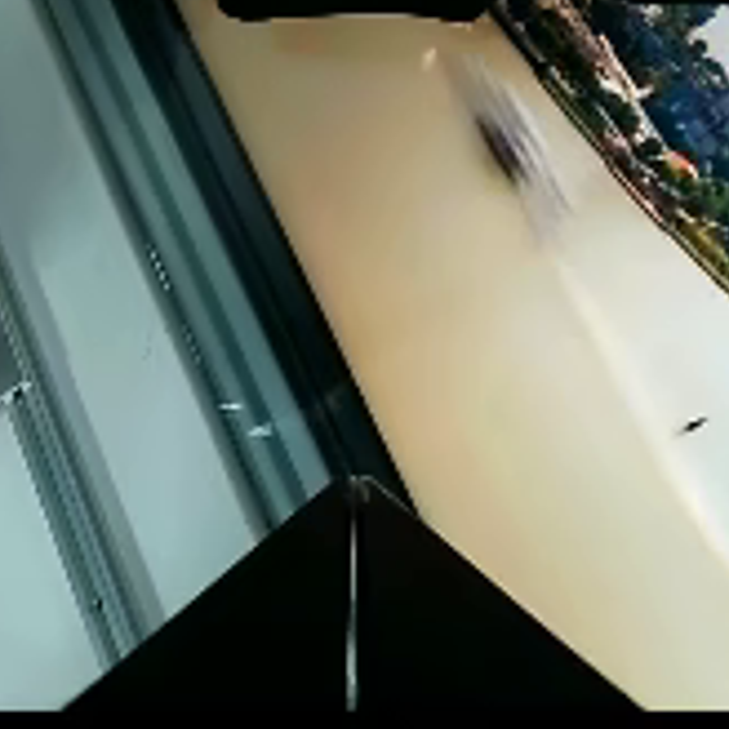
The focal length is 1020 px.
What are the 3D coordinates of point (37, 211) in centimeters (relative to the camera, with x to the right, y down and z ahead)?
(-17.9, -8.4, 55.8)

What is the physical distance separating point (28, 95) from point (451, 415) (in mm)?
316

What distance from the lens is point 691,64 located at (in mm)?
402

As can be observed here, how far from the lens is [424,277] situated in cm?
44.5

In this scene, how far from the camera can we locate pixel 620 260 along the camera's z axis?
40.4 centimetres

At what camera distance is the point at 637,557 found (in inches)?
15.25

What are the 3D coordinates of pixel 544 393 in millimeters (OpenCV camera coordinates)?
(73, 12, 413)

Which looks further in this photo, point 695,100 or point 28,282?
point 28,282

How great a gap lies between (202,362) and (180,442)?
0.041 metres

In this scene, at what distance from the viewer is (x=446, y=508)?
42.7 cm

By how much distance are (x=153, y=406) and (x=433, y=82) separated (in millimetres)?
206

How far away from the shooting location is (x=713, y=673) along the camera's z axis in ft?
1.213

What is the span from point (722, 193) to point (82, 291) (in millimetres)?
320

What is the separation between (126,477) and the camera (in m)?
0.508

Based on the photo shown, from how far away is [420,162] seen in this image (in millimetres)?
454

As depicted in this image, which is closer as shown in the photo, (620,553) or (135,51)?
(620,553)

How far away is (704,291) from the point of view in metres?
0.387

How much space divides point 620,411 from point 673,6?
16.2 cm

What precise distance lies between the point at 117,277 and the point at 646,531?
0.294m

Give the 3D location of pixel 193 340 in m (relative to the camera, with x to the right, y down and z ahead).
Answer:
(-0.085, -0.012, 0.504)

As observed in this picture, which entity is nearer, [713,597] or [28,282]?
[713,597]
